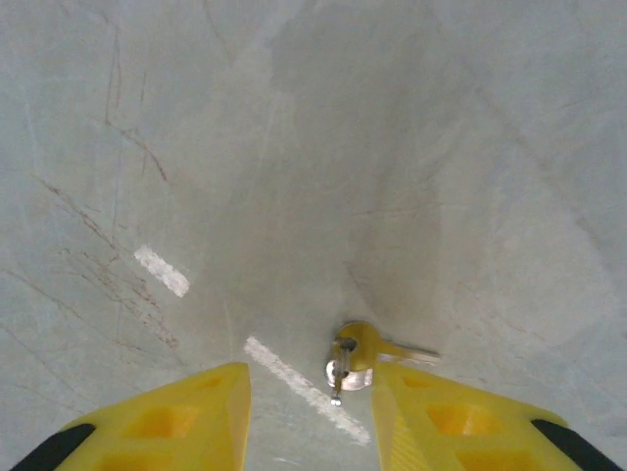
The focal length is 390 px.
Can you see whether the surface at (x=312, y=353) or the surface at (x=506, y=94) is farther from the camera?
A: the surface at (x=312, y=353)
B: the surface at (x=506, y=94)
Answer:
A
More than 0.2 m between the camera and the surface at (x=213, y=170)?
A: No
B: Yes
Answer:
A
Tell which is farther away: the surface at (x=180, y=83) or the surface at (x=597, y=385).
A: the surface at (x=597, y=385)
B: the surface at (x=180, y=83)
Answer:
A
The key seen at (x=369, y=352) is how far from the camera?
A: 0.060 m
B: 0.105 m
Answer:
B
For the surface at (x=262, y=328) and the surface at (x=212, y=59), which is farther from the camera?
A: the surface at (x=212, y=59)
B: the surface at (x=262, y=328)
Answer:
B
